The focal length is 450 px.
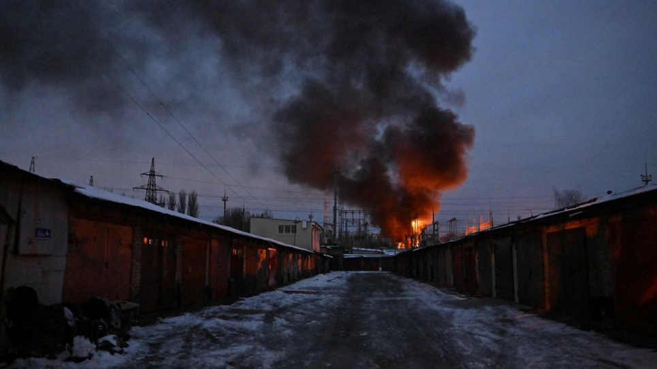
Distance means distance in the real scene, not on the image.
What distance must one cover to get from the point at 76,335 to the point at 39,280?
157 centimetres

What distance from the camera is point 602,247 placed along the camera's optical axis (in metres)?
10.5

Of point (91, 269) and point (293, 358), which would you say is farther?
point (91, 269)

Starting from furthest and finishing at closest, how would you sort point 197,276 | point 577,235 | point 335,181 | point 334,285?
1. point 335,181
2. point 334,285
3. point 197,276
4. point 577,235

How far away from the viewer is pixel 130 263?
454 inches

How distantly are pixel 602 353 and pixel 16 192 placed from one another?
32.7 feet

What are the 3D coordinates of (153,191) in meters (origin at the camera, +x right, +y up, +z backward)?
(-18.28, -0.78, -47.53)

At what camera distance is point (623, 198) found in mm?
9570

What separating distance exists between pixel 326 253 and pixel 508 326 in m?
62.4

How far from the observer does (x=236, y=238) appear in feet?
67.4

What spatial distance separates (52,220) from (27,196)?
88cm

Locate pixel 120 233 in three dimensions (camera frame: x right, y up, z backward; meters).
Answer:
(-5.07, -1.19, -11.08)

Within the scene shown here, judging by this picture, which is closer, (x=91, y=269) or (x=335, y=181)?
(x=91, y=269)

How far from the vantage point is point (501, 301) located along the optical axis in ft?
56.0

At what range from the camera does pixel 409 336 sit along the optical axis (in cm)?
966

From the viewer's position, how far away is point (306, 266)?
4306 centimetres

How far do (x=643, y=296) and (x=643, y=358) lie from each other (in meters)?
2.59

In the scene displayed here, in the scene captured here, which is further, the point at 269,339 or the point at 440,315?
the point at 440,315

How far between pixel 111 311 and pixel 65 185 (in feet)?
8.30

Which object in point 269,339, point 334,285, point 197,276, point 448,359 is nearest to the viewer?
point 448,359

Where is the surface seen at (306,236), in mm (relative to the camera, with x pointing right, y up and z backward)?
(-3235, -7785, -67562)

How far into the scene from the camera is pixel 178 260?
1454 cm

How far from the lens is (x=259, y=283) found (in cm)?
2433
